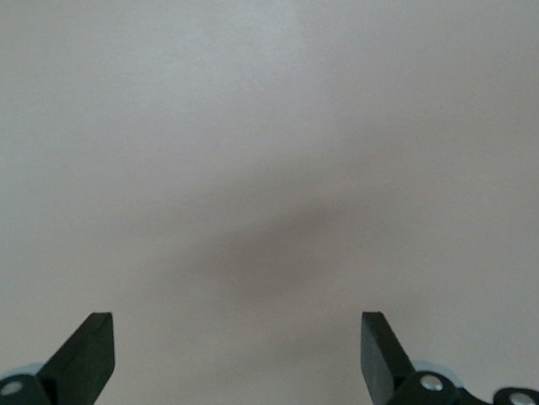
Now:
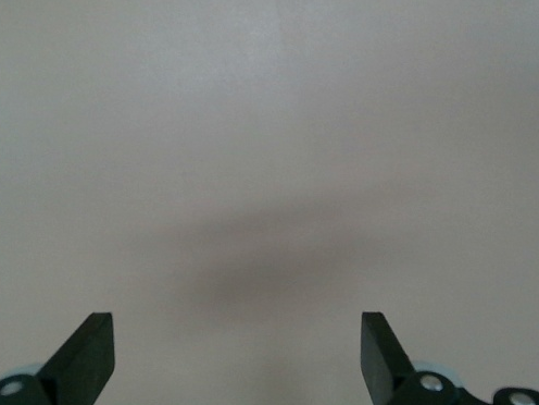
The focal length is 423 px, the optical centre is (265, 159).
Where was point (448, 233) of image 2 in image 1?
[522, 225]
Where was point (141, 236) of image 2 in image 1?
[173, 283]
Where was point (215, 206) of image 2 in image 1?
[252, 236]
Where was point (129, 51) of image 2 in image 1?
[125, 73]
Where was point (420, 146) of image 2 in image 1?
[478, 131]
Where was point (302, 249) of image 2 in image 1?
[358, 269]
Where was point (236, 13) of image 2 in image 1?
[243, 9]
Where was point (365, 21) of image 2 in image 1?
out of view
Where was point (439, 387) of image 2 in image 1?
on the gripper
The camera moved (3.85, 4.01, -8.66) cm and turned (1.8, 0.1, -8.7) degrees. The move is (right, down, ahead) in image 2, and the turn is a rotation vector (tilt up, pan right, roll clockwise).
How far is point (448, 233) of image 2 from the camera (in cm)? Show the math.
Match in image 1: (522, 225)
Lens distortion: small
Without the rotation = (522, 225) rotated by (-1.8, -0.1, 8.7) degrees = (509, 277)
Disparity in x = 509 - 448 = 61 px
Pixels from centre = 509 - 265 = 244 px
Depth = (focal length × move right - pixels from centre × move ahead) / disparity = (423 × 3.85 - 244 × (-8.66)) / 61 = (1628.55 - (-2113.04)) / 61 = 3741.59 / 61 = 61.3 cm
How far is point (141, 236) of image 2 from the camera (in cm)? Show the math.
Match in image 1: (173, 283)
Lens distortion: small
Without the rotation = (173, 283) rotated by (-1.8, -0.1, 8.7) degrees = (152, 282)
Disparity in y = 282 - 236 = 46 px
Pixels from centre = 282 - 159 = 123 px
Depth = (focal length × move down - pixels from centre × move ahead) / disparity = (423 × 4.01 - 123 × (-8.66)) / 46 = (1696.23 - (-1065.18)) / 46 = 2761.41 / 46 = 60.0 cm
